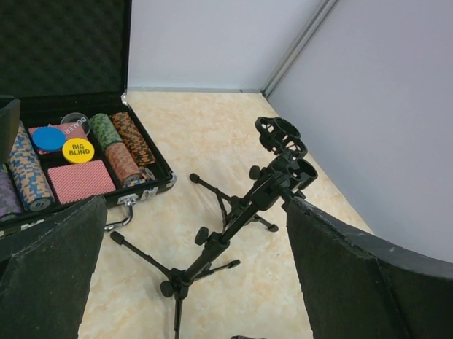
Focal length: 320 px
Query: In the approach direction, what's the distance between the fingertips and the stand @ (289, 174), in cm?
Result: 9.9 centimeters
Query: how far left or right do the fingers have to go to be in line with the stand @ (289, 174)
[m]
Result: 0.089 meters right
